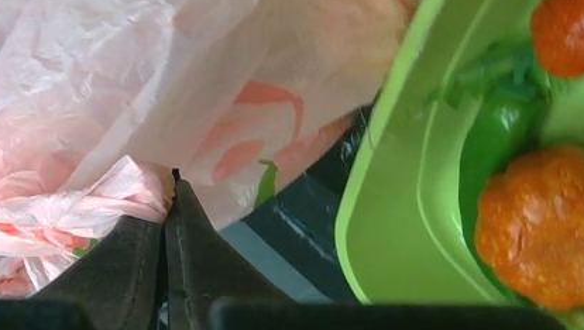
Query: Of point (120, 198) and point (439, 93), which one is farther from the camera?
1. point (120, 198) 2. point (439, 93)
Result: 2.
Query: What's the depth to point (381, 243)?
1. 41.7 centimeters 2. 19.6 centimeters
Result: 1.
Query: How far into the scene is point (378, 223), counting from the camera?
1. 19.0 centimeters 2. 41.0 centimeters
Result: 2.
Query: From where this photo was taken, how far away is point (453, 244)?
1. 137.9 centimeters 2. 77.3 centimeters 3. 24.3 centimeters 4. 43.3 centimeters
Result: 4.
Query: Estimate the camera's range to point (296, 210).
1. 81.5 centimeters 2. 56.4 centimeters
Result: 2.
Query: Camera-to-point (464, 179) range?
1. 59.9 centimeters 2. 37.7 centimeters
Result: 2.
